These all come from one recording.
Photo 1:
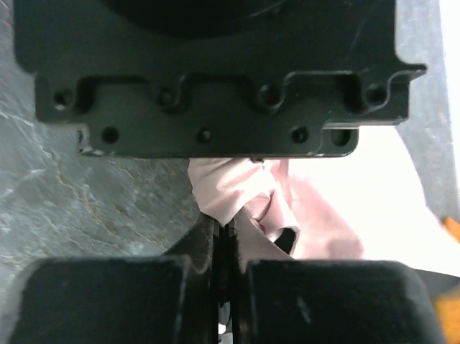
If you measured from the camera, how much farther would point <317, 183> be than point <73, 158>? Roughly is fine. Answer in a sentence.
The camera's distance to point <317, 183> is greater than its distance to point <73, 158> by 9 cm.

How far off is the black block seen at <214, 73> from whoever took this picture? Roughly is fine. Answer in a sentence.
The depth of the black block seen at <214, 73> is 5 cm.

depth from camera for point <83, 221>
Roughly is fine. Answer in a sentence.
The camera is separated from point <83, 221> by 13 cm.

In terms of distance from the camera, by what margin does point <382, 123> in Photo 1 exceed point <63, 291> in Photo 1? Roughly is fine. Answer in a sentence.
Seen from the camera, point <382, 123> in Photo 1 lies further off than point <63, 291> in Photo 1 by about 3 cm.

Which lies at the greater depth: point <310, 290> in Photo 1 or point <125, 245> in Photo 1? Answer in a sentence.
Of point <310, 290> in Photo 1 and point <125, 245> in Photo 1, the one with the larger depth is point <125, 245> in Photo 1.

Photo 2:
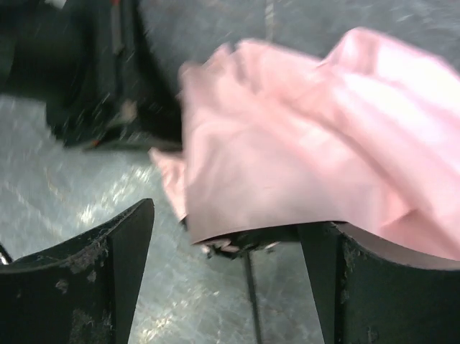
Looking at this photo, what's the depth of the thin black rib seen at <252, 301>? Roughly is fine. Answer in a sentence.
The distance from the camera to the thin black rib seen at <252, 301> is 24 cm.

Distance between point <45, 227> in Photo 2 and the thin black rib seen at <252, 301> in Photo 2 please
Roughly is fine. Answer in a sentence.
Going straight from point <45, 227> in Photo 2 to the thin black rib seen at <252, 301> in Photo 2 covers 19 cm.

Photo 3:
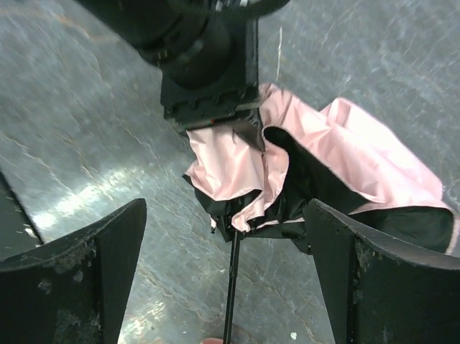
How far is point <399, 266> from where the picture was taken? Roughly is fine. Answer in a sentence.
Seen from the camera, point <399, 266> lies at a depth of 7 cm.

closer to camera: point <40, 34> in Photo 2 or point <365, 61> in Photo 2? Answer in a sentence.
In the depth comparison of point <40, 34> in Photo 2 and point <365, 61> in Photo 2, the closer one is point <40, 34> in Photo 2.

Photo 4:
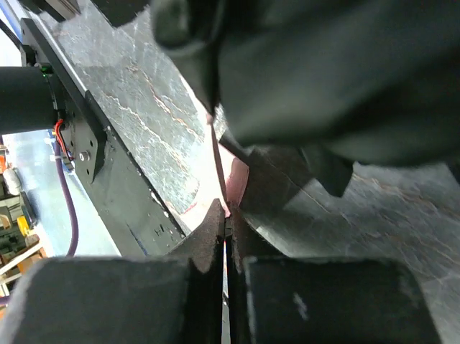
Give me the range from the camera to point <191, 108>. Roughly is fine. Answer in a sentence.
From where the picture was taken, point <191, 108> is about 16 cm away.

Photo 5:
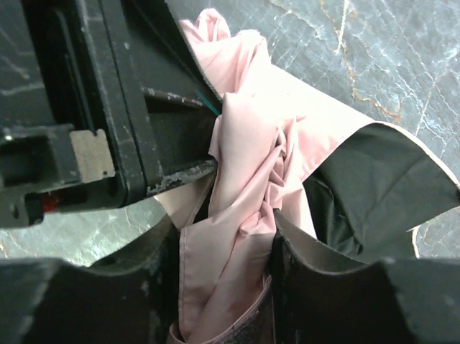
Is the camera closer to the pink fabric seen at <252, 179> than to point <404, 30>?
Yes

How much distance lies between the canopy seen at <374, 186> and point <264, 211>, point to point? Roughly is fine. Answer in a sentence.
Between the canopy seen at <374, 186> and point <264, 211>, the distance is 10 cm.

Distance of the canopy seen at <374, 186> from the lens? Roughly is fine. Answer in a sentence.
The distance between the lens and the canopy seen at <374, 186> is 18 cm.

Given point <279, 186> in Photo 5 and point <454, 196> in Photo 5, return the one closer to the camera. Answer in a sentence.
Looking at point <279, 186> in Photo 5 and point <454, 196> in Photo 5, what sits nearer the lens is point <279, 186> in Photo 5.

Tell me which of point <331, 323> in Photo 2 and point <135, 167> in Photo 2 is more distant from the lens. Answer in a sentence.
Comparing point <331, 323> in Photo 2 with point <135, 167> in Photo 2, the object at greater depth is point <135, 167> in Photo 2.

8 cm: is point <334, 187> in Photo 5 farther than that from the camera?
Yes

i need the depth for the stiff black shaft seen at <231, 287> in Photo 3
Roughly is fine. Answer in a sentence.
In camera coordinates, the stiff black shaft seen at <231, 287> in Photo 3 has a depth of 28 cm.

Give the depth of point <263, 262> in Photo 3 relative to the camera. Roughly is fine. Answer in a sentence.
Seen from the camera, point <263, 262> in Photo 3 lies at a depth of 29 cm.

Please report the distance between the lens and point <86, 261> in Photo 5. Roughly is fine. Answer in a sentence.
The range from the camera to point <86, 261> in Photo 5 is 16 cm.

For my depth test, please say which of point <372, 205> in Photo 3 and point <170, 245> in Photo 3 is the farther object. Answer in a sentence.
In terms of distance to the camera, between point <372, 205> in Photo 3 and point <170, 245> in Photo 3 the larger belongs to point <170, 245> in Photo 3.

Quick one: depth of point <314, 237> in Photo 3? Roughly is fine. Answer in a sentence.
From where the picture was taken, point <314, 237> in Photo 3 is about 13 cm away.

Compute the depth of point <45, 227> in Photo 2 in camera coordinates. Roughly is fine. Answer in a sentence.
The depth of point <45, 227> in Photo 2 is 24 cm.

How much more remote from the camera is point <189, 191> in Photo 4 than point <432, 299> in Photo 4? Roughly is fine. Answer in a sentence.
How much farther point <189, 191> in Photo 4 is than point <432, 299> in Photo 4 from the camera: 9 cm.

